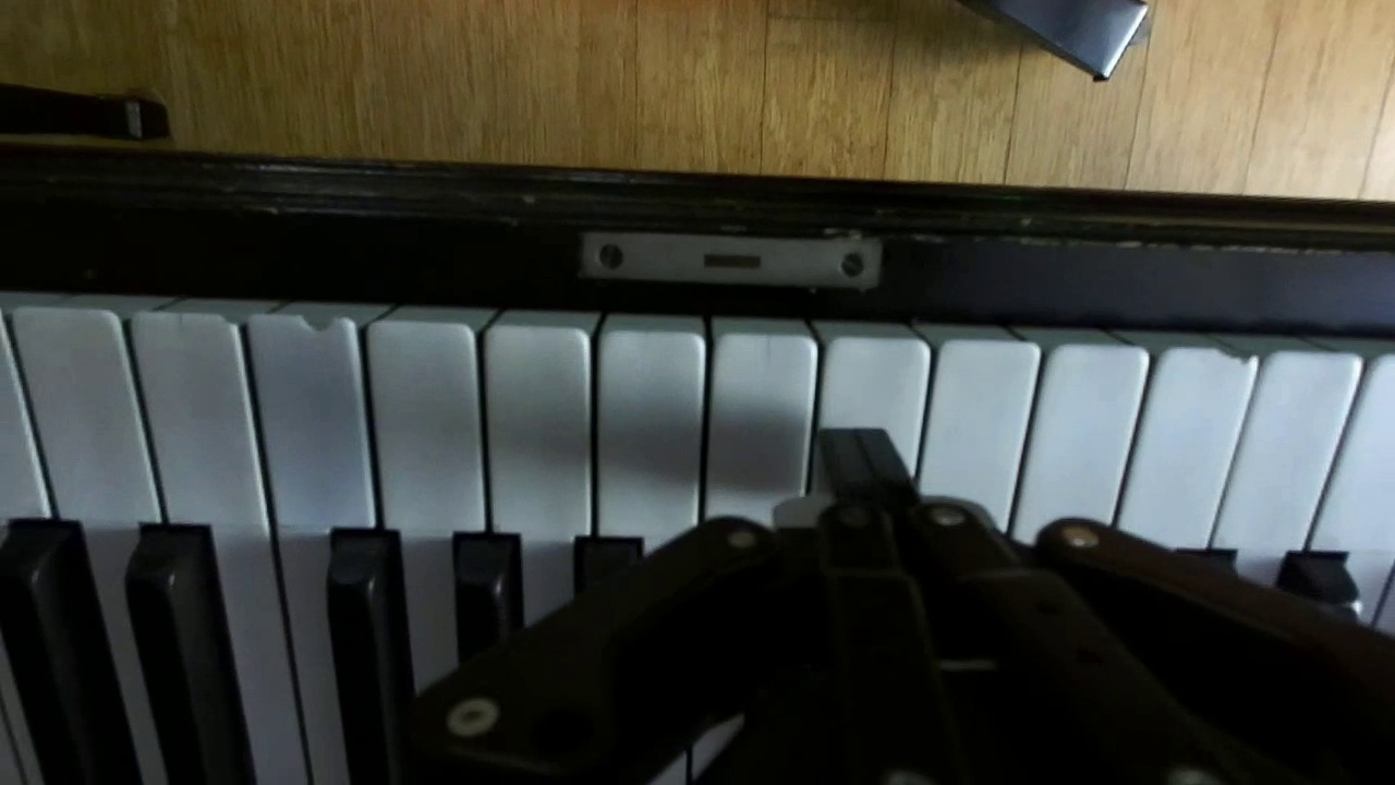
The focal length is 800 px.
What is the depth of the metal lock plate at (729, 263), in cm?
18.2
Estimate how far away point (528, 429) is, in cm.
17.1
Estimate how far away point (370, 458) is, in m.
0.172
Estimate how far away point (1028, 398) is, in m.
0.172
